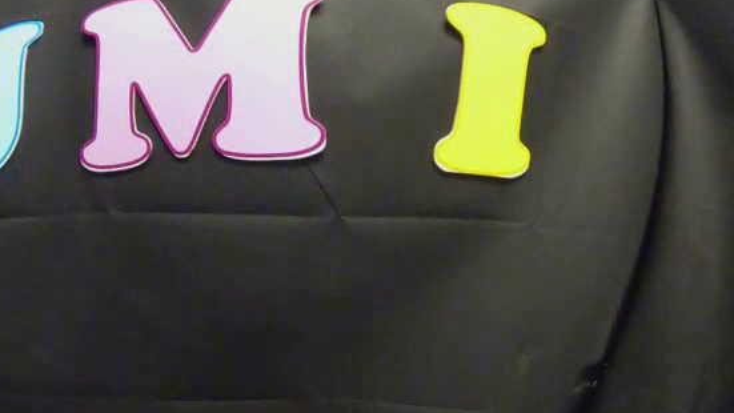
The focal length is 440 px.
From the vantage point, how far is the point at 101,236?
0.544m

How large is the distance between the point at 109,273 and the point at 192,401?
266mm

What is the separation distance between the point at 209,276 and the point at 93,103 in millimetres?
342

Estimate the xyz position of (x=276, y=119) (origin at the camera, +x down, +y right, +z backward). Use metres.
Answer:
(-0.137, -0.117, -0.565)

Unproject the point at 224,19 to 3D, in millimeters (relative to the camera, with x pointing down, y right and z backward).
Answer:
(-311, -186, -537)

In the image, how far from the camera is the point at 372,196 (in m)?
0.594

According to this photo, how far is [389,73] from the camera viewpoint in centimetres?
57.7

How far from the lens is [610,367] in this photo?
66.7 cm

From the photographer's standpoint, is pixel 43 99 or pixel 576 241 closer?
pixel 43 99

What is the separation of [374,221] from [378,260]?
63 millimetres

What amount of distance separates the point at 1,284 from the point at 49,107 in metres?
0.335

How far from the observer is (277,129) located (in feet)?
1.858

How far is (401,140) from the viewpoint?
590mm

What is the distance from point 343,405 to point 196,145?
499 millimetres

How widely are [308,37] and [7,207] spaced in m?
0.532

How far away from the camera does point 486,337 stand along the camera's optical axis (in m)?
0.640

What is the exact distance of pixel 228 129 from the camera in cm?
55.7

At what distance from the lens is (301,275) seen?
591 mm

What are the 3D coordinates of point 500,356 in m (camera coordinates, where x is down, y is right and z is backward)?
(0.269, 0.222, -0.648)

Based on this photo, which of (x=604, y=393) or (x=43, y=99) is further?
(x=604, y=393)

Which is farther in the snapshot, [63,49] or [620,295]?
[620,295]
